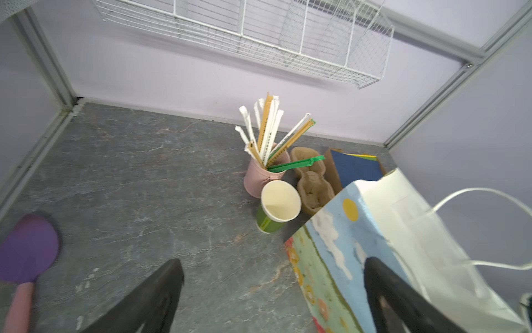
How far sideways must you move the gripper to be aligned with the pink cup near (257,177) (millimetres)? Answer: 22 mm left, approximately.
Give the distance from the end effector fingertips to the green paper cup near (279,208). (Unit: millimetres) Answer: Around 312 mm to the green paper cup near (279,208).
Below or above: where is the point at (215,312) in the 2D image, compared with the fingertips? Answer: In the 2D image, the point at (215,312) is below the fingertips.
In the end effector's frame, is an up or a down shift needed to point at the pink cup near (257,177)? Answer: In the tool frame, pointing straight at the pink cup near (257,177) requires the gripper to move down.
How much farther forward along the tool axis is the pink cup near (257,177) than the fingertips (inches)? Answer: Still 12.8 in.
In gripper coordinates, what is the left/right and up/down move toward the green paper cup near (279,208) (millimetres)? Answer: In the tool frame, pointing the fingers straight at the green paper cup near (279,208) calls for a shift of 27 mm right and 173 mm down.
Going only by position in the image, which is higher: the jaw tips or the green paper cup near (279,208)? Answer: In the image, the green paper cup near (279,208) appears higher than the jaw tips.
